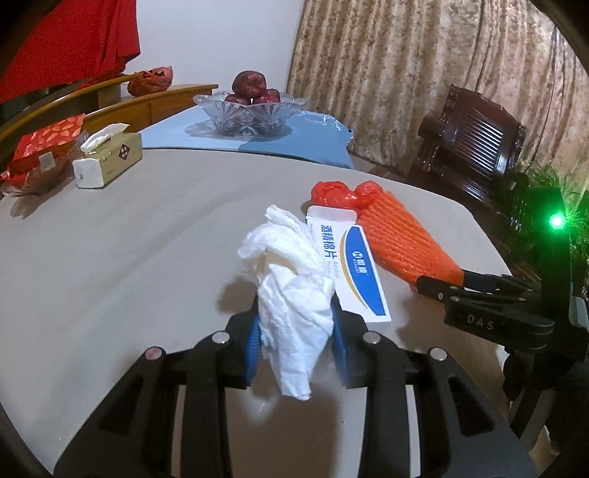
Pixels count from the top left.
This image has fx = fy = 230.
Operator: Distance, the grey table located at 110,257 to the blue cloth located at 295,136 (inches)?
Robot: 18.1
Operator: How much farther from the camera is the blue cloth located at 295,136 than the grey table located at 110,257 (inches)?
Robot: 12.9
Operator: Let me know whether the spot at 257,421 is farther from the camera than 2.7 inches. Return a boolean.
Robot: True
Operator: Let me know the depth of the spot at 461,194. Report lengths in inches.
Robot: 37.8
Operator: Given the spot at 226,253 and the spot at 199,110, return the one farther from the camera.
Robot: spot at 199,110
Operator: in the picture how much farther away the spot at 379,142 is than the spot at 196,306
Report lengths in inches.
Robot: 68.0
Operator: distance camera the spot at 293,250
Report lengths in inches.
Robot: 4.3
